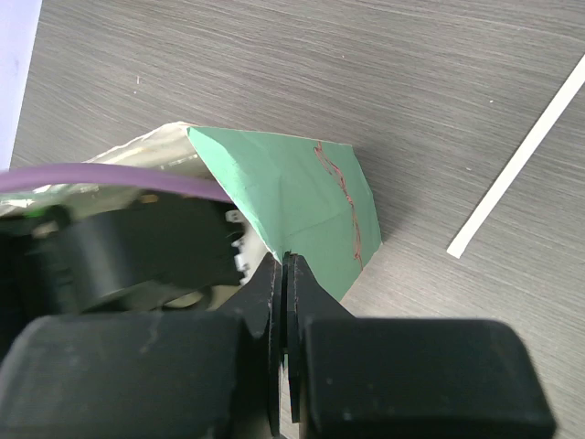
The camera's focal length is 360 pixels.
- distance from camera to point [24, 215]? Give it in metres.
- Depth: 0.184 m.
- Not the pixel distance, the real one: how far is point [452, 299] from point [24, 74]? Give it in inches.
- Straight line: 29.0 in.
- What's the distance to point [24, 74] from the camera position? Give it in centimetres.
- Roughly 60.0 cm.
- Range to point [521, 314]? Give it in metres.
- That's 0.329 m.
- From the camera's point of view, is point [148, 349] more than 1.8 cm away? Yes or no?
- Yes
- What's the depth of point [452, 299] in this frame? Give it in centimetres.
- About 35.2 cm.
